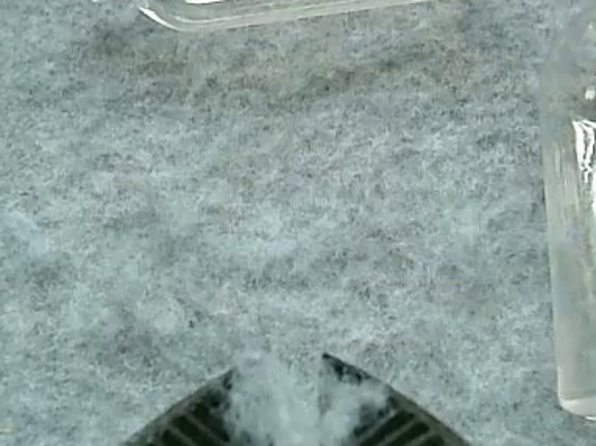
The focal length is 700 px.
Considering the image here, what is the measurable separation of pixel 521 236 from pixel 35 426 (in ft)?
0.413

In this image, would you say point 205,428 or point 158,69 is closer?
point 205,428

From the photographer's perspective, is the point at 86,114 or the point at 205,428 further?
the point at 86,114

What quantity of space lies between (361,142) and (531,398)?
0.078 meters

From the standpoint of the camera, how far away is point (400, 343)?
0.544ft

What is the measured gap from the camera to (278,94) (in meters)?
0.196

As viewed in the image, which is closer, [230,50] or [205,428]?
[205,428]

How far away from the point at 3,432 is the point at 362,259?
9.4 cm

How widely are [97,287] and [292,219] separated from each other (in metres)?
0.052

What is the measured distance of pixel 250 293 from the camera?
0.173 metres

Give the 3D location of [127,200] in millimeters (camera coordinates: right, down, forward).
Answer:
(-44, -6, 186)

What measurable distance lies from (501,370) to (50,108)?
13.8cm

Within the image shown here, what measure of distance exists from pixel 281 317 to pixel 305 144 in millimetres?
48

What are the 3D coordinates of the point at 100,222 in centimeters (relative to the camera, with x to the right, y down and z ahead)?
(-5.1, 0.0, 18.4)

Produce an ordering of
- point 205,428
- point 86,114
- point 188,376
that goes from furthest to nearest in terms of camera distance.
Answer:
1. point 86,114
2. point 188,376
3. point 205,428

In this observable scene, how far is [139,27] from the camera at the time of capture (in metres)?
0.208

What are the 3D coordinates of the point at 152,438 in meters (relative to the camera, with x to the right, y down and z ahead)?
(-0.022, 0.033, 0.108)

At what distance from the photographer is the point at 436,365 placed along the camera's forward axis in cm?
16.3

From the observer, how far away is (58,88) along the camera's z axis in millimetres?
201

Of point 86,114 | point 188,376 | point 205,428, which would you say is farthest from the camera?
point 86,114

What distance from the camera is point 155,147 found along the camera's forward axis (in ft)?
0.629

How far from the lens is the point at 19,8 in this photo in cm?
21.4

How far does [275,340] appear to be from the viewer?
0.551 feet
